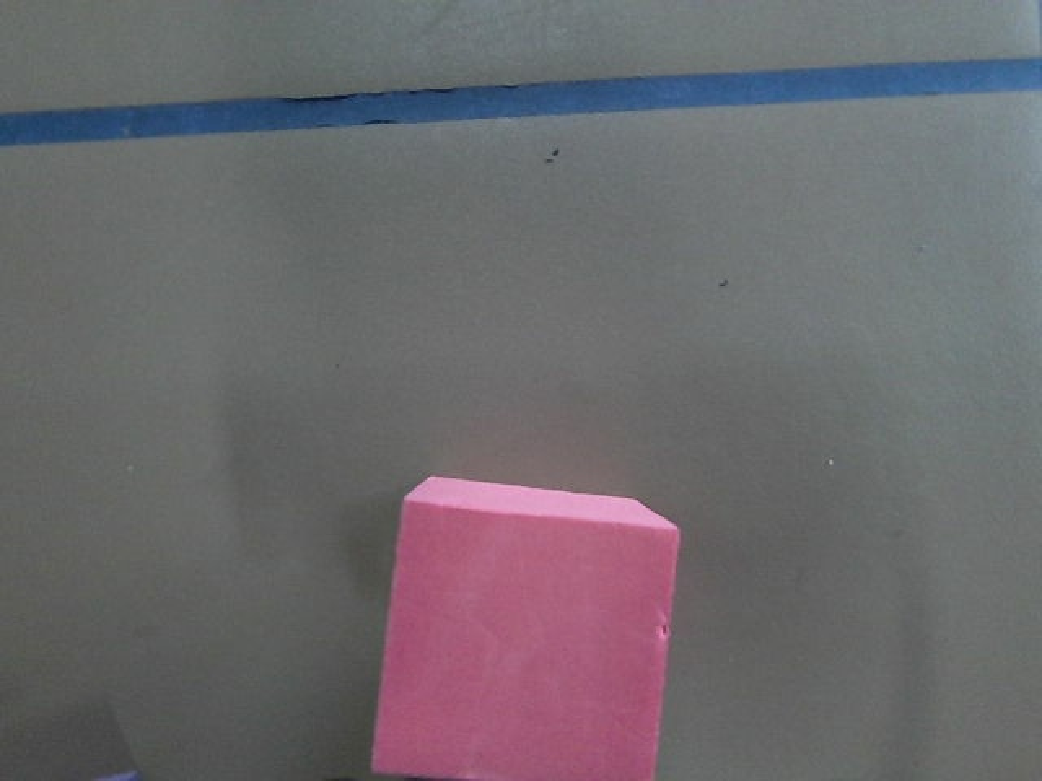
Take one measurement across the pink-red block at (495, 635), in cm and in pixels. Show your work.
Actual span: about 6.2 cm
Edges: (387, 623), (666, 654)
Span in pixels = sqrt((666 - 387)^2 + (654 - 623)^2) = 281 px
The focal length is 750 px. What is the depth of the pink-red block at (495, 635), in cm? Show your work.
Depth = focal length * actual span / span in pixels = 750 * 6.2 / 281 = 16.5 cm
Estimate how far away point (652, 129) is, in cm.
22.9
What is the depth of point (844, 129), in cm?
23.0
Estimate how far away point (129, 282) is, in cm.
22.6
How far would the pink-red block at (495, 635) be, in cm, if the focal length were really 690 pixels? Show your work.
Depth = focal length * actual span / span in pixels = 690 * 6.2 / 281 = 15.2 cm
